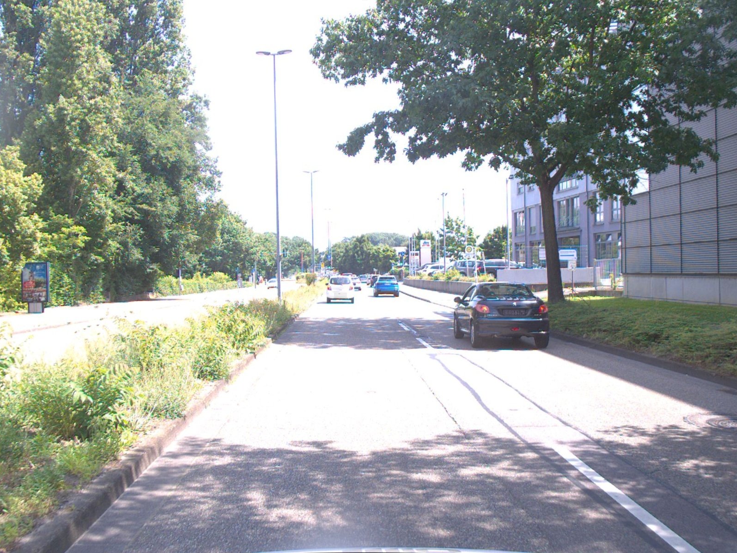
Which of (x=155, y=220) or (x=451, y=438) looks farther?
(x=155, y=220)

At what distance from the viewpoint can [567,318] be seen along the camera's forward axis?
18.7 meters

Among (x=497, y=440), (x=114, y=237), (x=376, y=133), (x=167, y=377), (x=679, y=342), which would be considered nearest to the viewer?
(x=497, y=440)

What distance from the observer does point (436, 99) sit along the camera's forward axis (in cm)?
1829

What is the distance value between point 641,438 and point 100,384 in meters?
4.93

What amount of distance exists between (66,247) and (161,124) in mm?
15362

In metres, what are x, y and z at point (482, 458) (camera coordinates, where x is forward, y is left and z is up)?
(6.36, -0.97, -1.48)

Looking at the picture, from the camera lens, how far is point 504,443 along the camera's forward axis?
22.5 feet

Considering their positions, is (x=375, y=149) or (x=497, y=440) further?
(x=375, y=149)

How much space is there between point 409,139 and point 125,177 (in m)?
26.6

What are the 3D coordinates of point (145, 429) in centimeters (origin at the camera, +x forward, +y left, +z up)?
(656, 197, -129)

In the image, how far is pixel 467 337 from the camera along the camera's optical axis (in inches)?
702

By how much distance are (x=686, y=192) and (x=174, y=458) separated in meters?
26.4

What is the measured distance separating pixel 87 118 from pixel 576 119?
32.1m

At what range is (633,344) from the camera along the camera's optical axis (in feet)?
47.7

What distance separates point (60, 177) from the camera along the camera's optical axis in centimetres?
4173

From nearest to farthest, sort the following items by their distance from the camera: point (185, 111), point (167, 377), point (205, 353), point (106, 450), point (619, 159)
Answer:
point (106, 450) → point (167, 377) → point (205, 353) → point (619, 159) → point (185, 111)

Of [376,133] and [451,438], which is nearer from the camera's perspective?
[451,438]

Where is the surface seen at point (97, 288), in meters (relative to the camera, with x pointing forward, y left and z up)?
(47.19, 17.25, -0.73)

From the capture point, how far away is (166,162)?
51412mm

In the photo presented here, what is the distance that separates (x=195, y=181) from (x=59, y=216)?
16461mm

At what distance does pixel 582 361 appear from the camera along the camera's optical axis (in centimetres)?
1352

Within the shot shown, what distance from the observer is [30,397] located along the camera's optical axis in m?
6.19
